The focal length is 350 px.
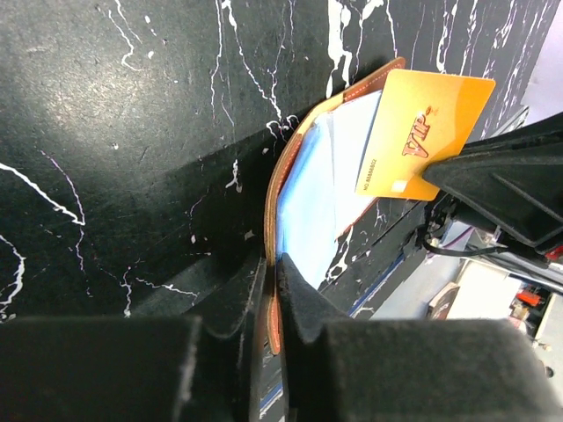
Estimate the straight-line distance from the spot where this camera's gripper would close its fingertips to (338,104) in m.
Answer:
0.086

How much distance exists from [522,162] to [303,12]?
0.458ft

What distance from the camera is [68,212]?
103 millimetres

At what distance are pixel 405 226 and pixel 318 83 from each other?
245 millimetres

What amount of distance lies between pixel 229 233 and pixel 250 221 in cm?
1.3

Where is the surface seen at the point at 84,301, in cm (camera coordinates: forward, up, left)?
(11.8, -3.0, 6.6)

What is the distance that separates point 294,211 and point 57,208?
84 mm

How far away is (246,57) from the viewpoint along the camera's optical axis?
0.128 metres

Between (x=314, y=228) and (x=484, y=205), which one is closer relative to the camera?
(x=314, y=228)

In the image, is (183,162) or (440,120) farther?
(440,120)

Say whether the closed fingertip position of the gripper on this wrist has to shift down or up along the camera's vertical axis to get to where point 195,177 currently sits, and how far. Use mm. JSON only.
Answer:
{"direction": "up", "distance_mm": 33}

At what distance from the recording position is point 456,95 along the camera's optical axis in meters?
0.176

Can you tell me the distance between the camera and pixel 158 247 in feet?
0.437

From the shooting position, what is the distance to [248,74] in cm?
13.2

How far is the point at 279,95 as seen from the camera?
0.148 meters

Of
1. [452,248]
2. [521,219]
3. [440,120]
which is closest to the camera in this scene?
[440,120]

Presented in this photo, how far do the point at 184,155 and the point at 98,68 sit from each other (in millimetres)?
40

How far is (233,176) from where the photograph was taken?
0.484 feet

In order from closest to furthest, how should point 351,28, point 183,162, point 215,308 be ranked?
point 215,308 → point 183,162 → point 351,28

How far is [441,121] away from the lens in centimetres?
18.8

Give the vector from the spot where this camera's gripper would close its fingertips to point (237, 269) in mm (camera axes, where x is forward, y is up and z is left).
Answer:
(26, -9, 17)

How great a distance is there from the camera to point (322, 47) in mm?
156

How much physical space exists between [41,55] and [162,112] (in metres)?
0.036

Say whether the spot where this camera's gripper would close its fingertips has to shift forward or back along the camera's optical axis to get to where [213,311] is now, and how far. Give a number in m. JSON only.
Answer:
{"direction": "back", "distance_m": 0.067}

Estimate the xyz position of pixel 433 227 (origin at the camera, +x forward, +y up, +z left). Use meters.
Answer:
(0.414, -0.017, -0.191)

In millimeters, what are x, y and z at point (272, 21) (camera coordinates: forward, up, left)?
(130, 73, 1)
